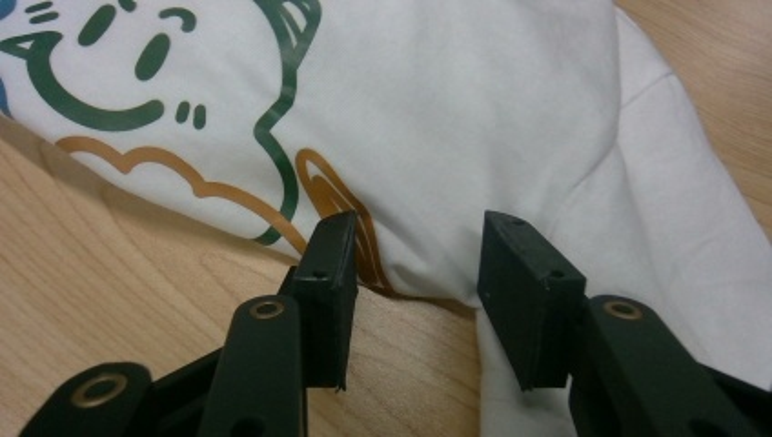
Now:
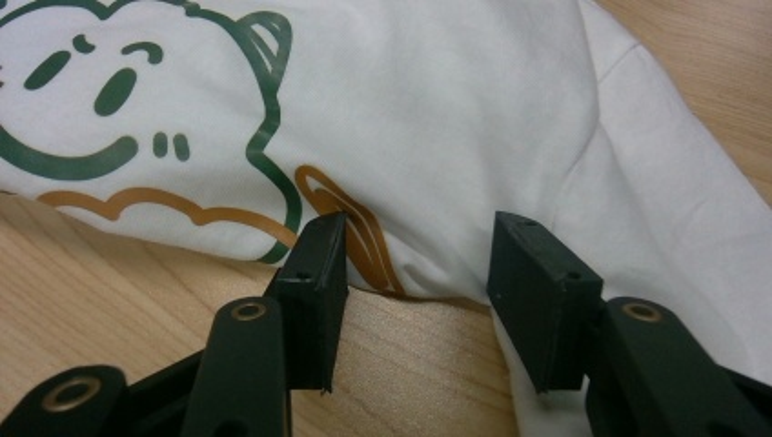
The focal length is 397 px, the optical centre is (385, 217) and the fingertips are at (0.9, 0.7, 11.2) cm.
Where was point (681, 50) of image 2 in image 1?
[718, 83]
